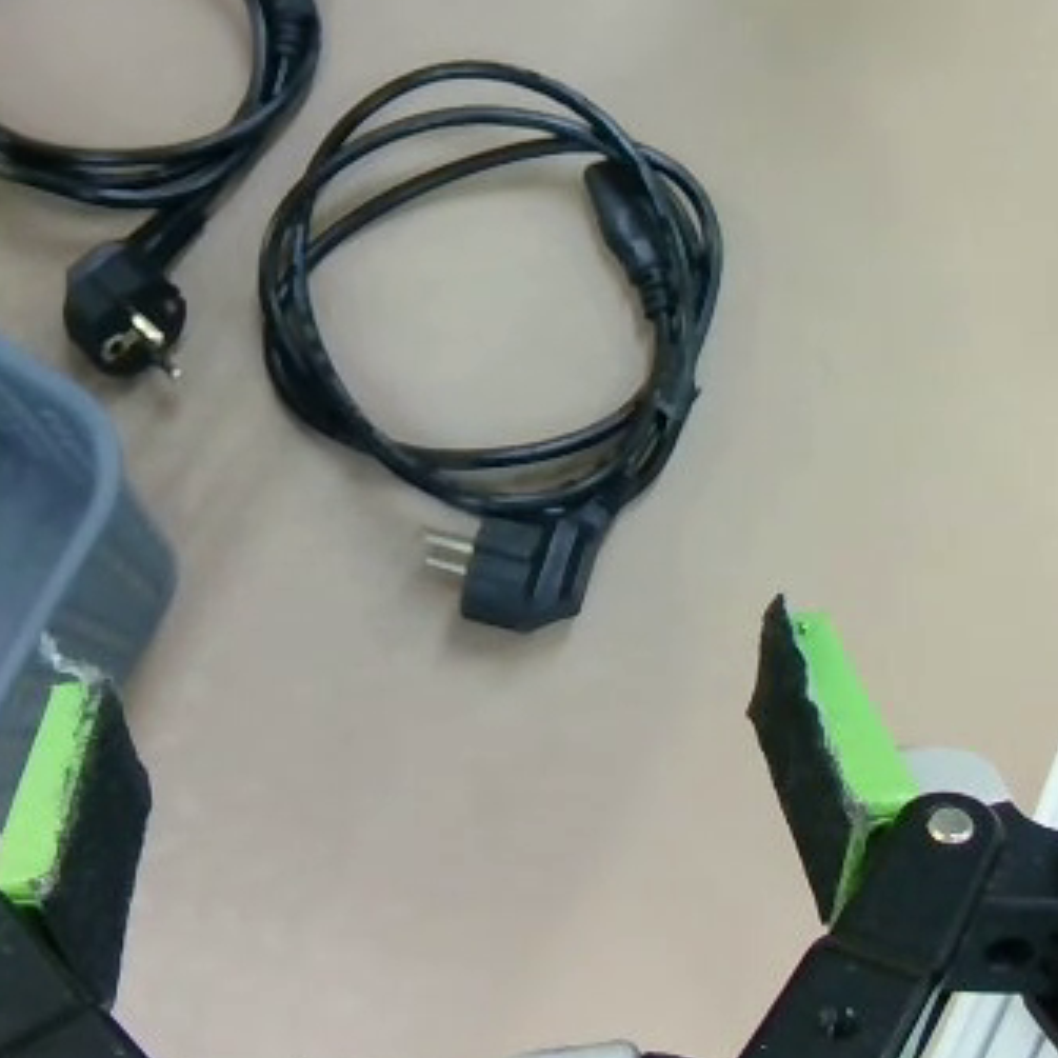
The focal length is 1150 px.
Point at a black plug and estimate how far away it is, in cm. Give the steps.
Pixel: (522, 570)
Edges: (518, 518), (535, 630)
Span in the image = √((535 − 518)² + (630 − 518)²) = 113 px
Actual span ≈ 3.4 cm
Distance = focal length × actual span ÷ span in the image = 1150 × 3.4 ÷ 113 = 34.6 cm
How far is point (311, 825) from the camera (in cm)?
34.1
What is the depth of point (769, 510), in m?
0.378
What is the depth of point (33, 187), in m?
0.401
